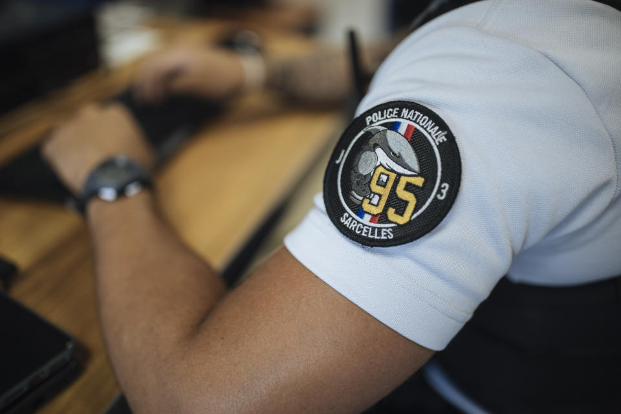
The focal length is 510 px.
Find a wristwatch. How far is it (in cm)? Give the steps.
Pixel: (114, 181)
Edge pixels: (77, 198), (144, 169)
Size in pixels = √((144 − 77)² + (198 − 169)²) = 73 px
Actual size ≈ 6.2 cm
Depth = focal length × actual size / size in pixels = 510 × 6.2 / 73 = 43.3 cm
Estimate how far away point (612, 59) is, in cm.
28.4
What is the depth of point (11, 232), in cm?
45.8
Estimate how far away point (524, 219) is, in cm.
28.2
